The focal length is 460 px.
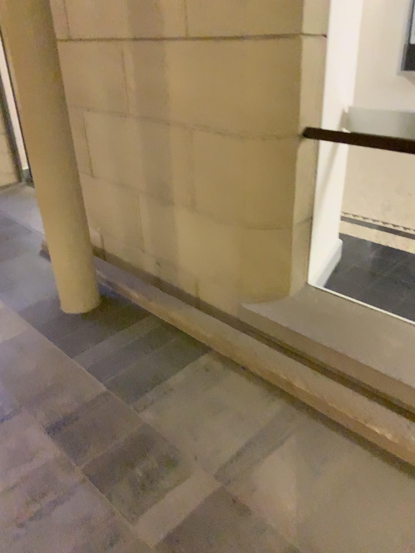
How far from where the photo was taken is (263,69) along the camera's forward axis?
1838 mm

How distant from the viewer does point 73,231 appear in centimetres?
234

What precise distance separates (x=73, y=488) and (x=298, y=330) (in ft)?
3.72

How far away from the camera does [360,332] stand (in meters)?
2.05

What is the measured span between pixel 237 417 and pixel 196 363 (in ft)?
1.24

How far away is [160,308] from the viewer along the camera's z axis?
7.95 ft

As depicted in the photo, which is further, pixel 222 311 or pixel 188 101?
pixel 222 311

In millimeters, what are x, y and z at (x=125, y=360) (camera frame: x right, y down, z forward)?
(-378, 421, 2141)

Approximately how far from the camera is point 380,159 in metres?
4.30

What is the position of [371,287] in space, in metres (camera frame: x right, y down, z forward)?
(0.95, 0.10, 2.66)

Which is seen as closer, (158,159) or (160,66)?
(160,66)

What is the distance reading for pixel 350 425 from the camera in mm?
1703

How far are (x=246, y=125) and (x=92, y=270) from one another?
1.32m

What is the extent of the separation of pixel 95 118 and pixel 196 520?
2.23 m

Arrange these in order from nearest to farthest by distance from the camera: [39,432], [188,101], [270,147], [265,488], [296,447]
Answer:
[265,488] < [296,447] < [39,432] < [270,147] < [188,101]

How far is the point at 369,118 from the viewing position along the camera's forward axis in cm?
239

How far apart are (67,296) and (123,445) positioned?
104 centimetres

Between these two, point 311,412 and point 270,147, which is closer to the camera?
point 311,412

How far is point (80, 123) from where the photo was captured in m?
2.94

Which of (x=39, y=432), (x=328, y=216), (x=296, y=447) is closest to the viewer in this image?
(x=296, y=447)

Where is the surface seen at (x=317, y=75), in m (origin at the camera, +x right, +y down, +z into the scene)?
(0.47, -0.83, 1.96)

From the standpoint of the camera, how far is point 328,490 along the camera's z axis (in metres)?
1.50

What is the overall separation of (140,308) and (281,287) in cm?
77
